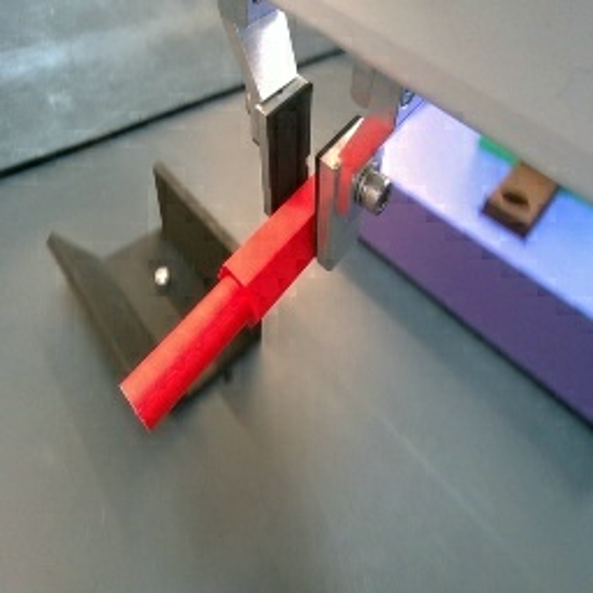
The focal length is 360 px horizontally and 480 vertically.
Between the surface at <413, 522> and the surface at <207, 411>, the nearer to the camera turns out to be the surface at <413, 522>.
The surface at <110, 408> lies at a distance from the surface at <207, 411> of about six centimetres.
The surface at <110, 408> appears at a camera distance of twenty-one centimetres.
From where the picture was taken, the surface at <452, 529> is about nineteen centimetres away.
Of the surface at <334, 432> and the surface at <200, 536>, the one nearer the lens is the surface at <200, 536>.
